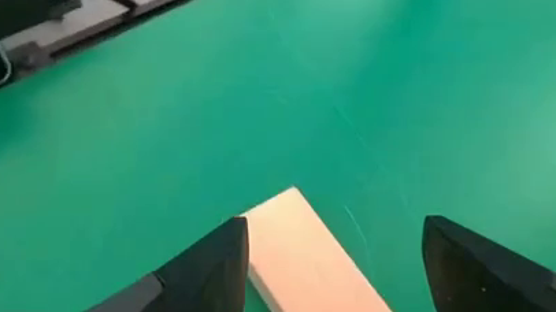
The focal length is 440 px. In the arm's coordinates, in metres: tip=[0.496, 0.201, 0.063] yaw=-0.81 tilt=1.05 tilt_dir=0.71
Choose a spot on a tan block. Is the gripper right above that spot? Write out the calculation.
Tan block: at (319, 286)
Going straight down, the gripper lands at: (310, 299)
Error right in the picture: about 0.003 m
Error up in the picture: about 0.005 m
Picture right, in the arm's axes = (cos(yaw), sin(yaw)) = (cos(-0.81), sin(-0.81)) = (0.689, -0.724)
Picture up, in the arm's axes = (-sin(yaw), cos(yaw)) = (0.724, 0.689)
Move = error right * picture right + error up * picture up = 0.003 * (0.689, -0.724) + 0.005 * (0.724, 0.689) = (0.006, 0.001) m
Target = tip + move = (0.496, 0.201) + (0.006, 0.001) = (0.502, 0.202) m
Length of the move = sqrt(0.006^2 + 0.001^2) = 0.006 m
Lined up (within 0.02 m)? 0.006 < 0.02, so yes
